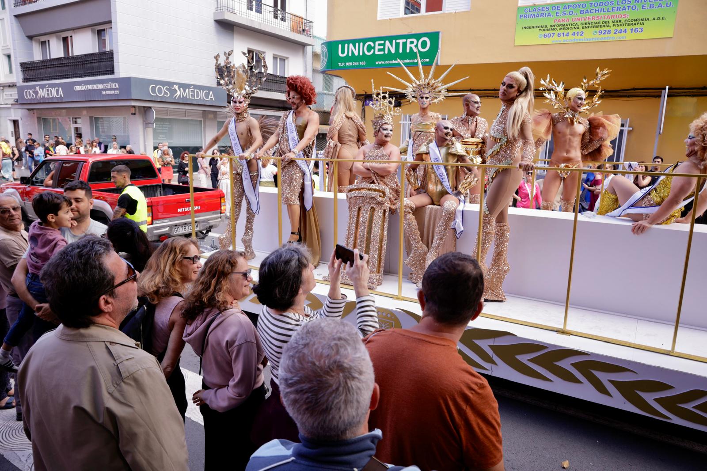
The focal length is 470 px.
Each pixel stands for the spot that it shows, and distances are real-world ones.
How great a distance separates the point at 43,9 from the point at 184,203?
727 inches

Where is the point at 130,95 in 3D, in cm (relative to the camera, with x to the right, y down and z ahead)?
(-828, -520, 1764)

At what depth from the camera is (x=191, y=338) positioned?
7.35 feet

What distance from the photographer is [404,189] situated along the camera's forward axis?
4.43 m

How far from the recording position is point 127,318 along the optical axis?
2490mm

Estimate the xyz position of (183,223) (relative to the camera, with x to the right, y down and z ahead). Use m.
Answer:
(-2.74, -0.19, 7.66)

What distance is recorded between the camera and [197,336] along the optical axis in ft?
7.34

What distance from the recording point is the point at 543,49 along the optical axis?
985cm

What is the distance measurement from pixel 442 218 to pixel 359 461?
3.35 meters

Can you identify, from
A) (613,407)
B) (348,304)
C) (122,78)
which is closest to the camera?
(613,407)

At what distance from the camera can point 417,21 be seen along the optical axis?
11367 millimetres

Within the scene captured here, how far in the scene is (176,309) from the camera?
245 centimetres

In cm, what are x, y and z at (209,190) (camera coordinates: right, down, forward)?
(-242, -76, 800)

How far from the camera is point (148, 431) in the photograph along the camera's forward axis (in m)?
1.51

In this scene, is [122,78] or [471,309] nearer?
[471,309]

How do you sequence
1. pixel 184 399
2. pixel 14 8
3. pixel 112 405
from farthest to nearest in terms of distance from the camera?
pixel 14 8
pixel 184 399
pixel 112 405

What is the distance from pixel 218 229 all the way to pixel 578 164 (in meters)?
7.19

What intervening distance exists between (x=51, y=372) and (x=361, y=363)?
1069 mm

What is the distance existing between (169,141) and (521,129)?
18.9 m

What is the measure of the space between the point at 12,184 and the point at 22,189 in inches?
30.2

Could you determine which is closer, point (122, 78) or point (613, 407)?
point (613, 407)

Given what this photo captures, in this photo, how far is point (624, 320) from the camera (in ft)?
11.9

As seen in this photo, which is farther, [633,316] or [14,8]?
[14,8]
